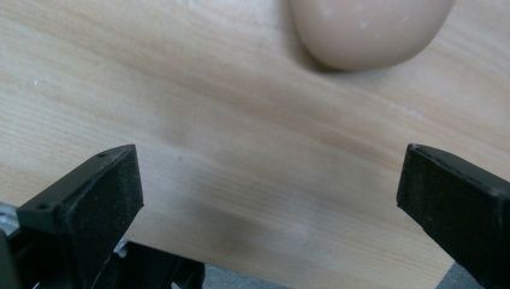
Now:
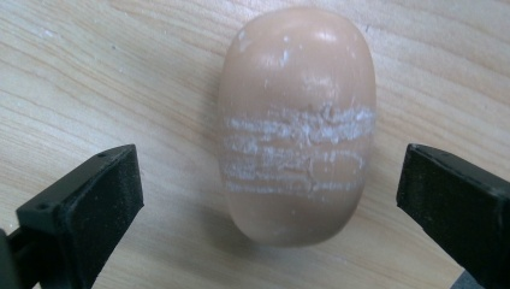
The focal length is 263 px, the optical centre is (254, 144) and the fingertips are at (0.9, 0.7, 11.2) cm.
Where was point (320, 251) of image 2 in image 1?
[391, 101]
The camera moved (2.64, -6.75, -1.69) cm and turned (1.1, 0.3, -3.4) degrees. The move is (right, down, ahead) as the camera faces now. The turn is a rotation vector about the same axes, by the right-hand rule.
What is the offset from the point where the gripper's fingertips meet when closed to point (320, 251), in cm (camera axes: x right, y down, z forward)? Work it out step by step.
Match in image 1: (391, 101)
Lens distortion: small
Without the rotation = (391, 101) rotated by (-1.1, -0.3, 3.4) degrees = (391, 114)
Shift in y = 114 − 251 = -137 px
Pixels from centre = 114 − 144 = -30 px
Depth = (focal length × move down − pixels from centre × move ahead) / shift = (263 × (-6.75) − (-30) × (-1.69)) / (-137) = (-1775.25 − 50.7) / (-137) = -1825.95 / (-137) = 13.3 cm
Right of the camera = (x − centre x) × depth / focal length = (320 − 254) × 13.3 / 263 = 3.3 cm
Down from the camera = (y − centre y) × depth / focal length = (251 − 144) × 13.3 / 263 = 5.4 cm
From the fingertips = (right, down, depth) − fingertips = (3.3, 5.4, 13.3) − (0.9, 0.7, 11.2) = (2.4, 4.7, 2.1) cm
Would the fingertips close on that exact spot? no
